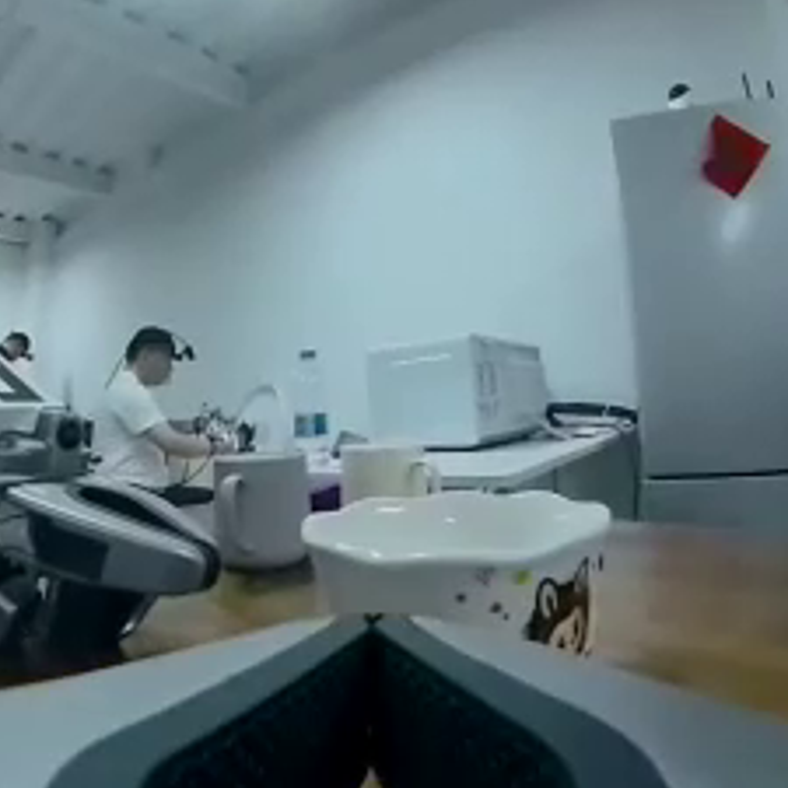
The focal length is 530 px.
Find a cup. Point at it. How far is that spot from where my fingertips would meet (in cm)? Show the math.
Where the fingertips would meet: at (352, 624), depth ≈ 10.7 cm
Cup: at (474, 558), depth ≈ 13.2 cm
Ahead = object depth - fingertip depth = 13.2 - 10.7 = 2.5 cm
Right of the fingertips ≈ 3.0 cm
Down from the fingertips ≈ -0.5 cm
Distance = sqrt(ahead^2 + right^2 + down^2) = sqrt(2.5^2 + 3.0^2 + (-0.5)^2) = 3.9 cm
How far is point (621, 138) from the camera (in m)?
1.142
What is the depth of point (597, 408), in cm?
160.6
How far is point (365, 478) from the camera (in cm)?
48.3
